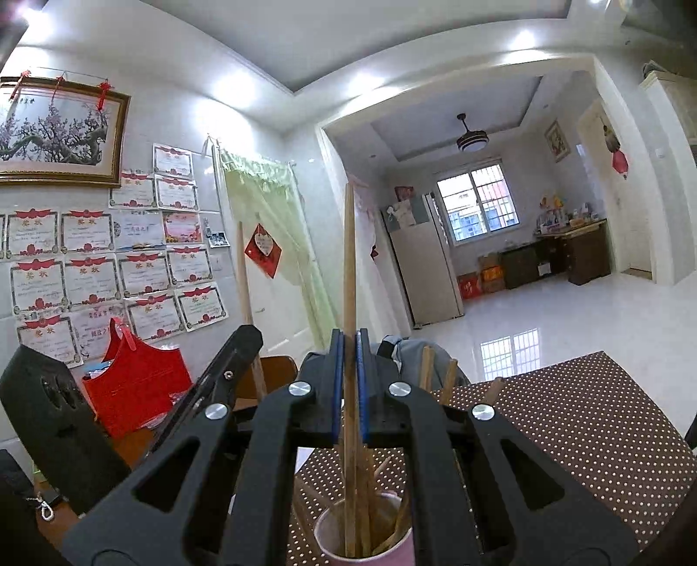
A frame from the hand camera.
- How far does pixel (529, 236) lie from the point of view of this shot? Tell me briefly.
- Looks like 12.3 ft.
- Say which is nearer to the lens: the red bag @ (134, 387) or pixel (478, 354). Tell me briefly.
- Looks like the red bag @ (134, 387).
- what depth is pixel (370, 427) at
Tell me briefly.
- Estimated at 0.2 ft.
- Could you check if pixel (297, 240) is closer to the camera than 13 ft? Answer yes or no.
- yes
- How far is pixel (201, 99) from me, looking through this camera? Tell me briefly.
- Looks like 4.7 ft.
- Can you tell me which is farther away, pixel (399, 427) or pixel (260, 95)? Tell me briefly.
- Probably pixel (260, 95).
